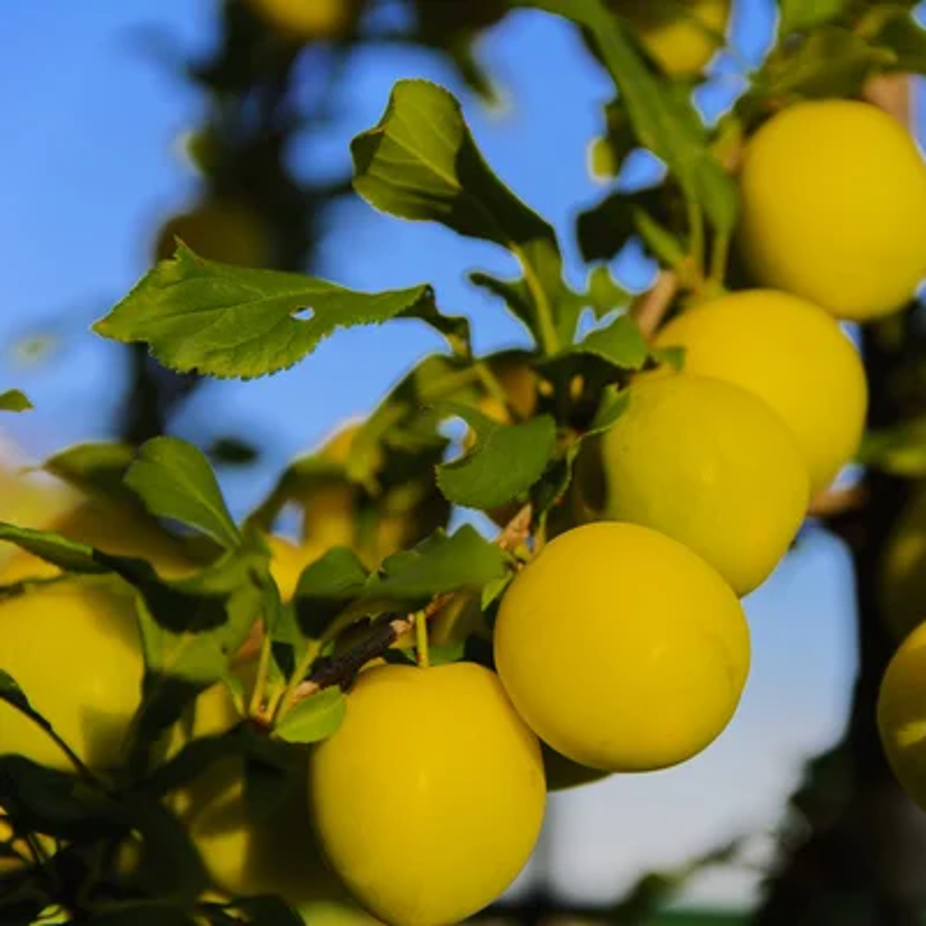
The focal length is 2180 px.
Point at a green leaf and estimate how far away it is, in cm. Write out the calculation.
Position in the image: (241, 315)
Edge pixels: (96, 325), (431, 304)
Size in the image = sqrt((431 - 96)^2 + (325 - 304)^2) = 336 px
Physical size: about 4.6 cm
Depth = focal length * physical size / size in the image = 2180 * 4.6 / 336 = 29.8 cm
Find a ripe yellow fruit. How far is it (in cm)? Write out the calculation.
Position in the image: (621, 649)
Edge pixels: (519, 575), (725, 723)
Size in the image = sqrt((725 - 519)^2 + (723 - 575)^2) = 254 px
Physical size: about 3.3 cm
Depth = focal length * physical size / size in the image = 2180 * 3.3 / 254 = 28.3 cm
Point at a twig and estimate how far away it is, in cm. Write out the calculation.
Position in the image: (397, 626)
Edge pixels: (290, 704), (533, 512)
Size in the image = sqrt((533 - 290)^2 + (704 - 512)^2) = 310 px
Physical size: about 4.2 cm
Depth = focal length * physical size / size in the image = 2180 * 4.2 / 310 = 29.5 cm
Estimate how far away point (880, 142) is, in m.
0.355
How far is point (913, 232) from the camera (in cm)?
35.7
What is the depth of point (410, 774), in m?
0.281
